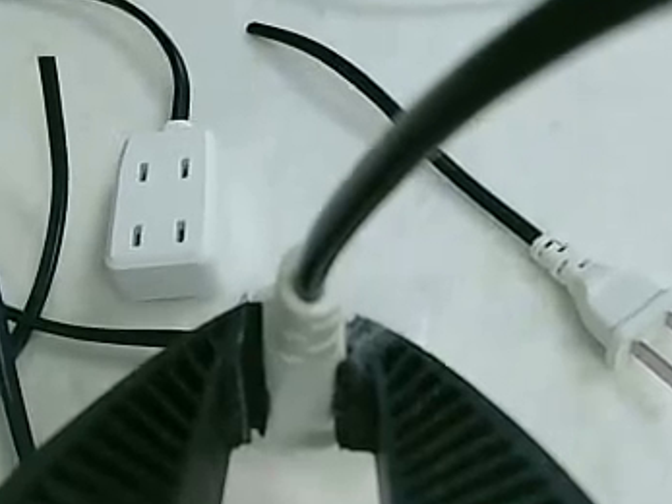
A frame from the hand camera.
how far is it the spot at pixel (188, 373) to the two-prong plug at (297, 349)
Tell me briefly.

Somewhere around 15 mm.

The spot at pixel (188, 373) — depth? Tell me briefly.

Estimated at 118 mm.

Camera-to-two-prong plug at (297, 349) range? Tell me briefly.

The two-prong plug at (297, 349) sits about 123 mm away.

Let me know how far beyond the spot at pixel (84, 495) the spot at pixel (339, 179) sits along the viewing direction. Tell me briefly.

The gap is 166 mm.

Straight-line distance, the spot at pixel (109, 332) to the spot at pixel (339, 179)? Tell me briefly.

Roughly 79 mm.

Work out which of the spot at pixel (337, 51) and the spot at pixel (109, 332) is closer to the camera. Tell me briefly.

The spot at pixel (109, 332).

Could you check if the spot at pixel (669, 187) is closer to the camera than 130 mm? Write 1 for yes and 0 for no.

0

